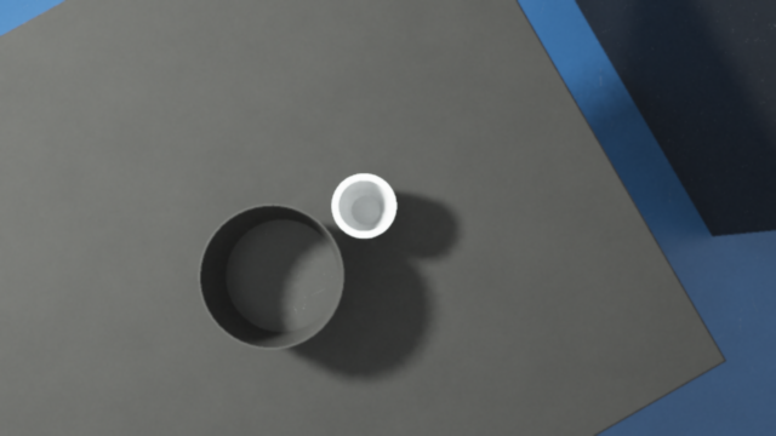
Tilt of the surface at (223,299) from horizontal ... 80°
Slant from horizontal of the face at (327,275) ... 0°
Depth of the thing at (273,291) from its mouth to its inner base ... 8 centimetres
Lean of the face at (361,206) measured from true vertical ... 89°
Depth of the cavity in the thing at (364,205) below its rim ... 6 centimetres
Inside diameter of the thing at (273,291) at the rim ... 11 centimetres
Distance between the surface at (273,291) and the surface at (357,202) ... 11 centimetres
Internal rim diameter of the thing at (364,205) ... 4 centimetres
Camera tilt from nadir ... 3°
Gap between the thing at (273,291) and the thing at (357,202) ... 1 centimetre
